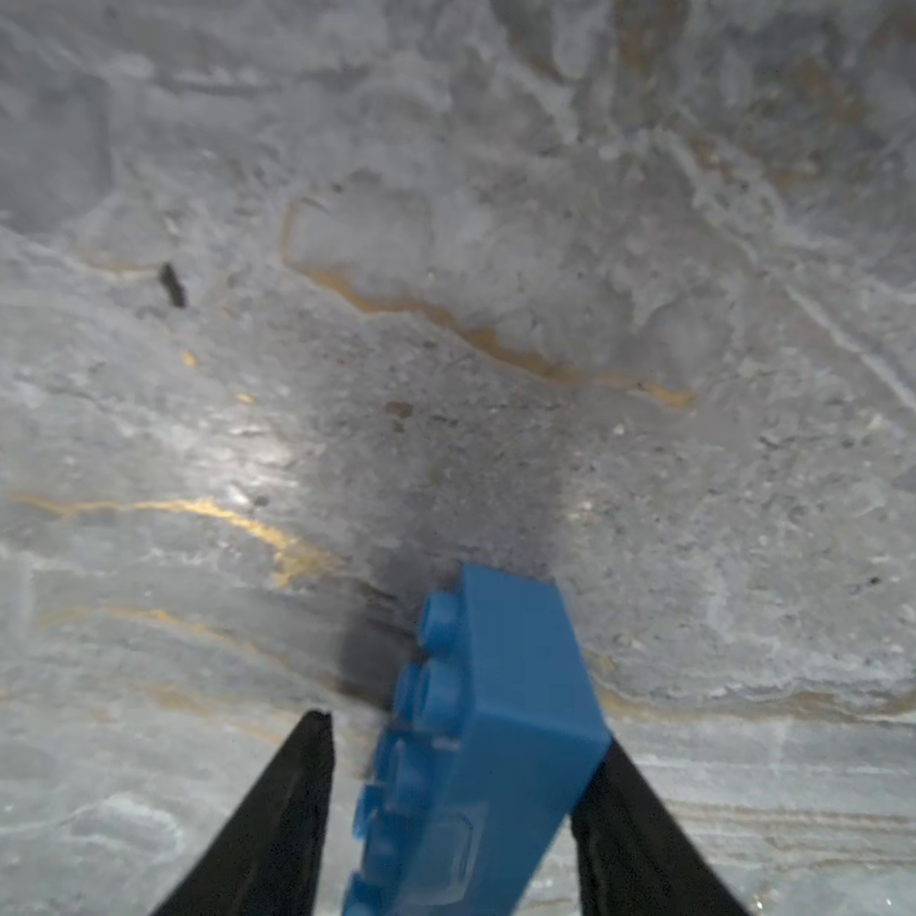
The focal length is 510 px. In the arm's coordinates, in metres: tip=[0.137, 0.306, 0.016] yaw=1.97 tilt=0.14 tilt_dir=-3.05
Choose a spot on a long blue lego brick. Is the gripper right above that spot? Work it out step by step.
Long blue lego brick: at (489, 713)
Spot straight below the gripper: (458, 741)
Offset right in the image ≈ 0.003 m
Offset up in the image ≈ 0.025 m
Image right, in the arm's axes = (cos(yaw), sin(yaw)) = (cos(1.97), sin(1.97)) = (-0.389, 0.921)
Image up, in the arm's axes = (-sin(yaw), cos(yaw)) = (-0.921, -0.389)
Move = offset right × image right + offset up × image up = 0.003 × (-0.389, 0.921) + 0.025 × (-0.921, -0.389) = (-0.024, -0.007) m
New position = tip + move = (0.137, 0.306) + (-0.024, -0.007) = (0.113, 0.299) m
Distance to move = √((-0.024)² + (-0.007)²) = 0.025 m
Lined up (within 0.02 m)? 0.025 ≥ 0.02, so no
